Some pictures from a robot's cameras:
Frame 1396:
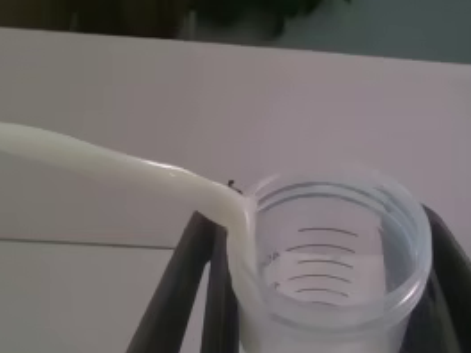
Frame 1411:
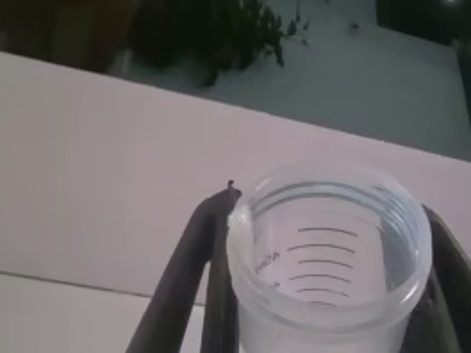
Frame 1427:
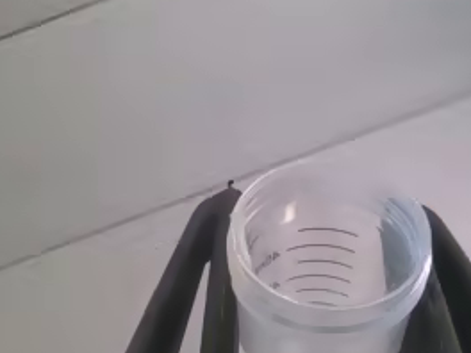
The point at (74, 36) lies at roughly 110 cm from the camera.
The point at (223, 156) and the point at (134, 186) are 17 cm apart.
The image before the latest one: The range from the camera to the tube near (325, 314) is 9 cm.
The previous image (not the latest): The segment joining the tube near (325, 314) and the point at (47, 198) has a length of 106 cm.
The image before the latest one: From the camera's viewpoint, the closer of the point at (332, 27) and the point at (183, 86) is the point at (183, 86).
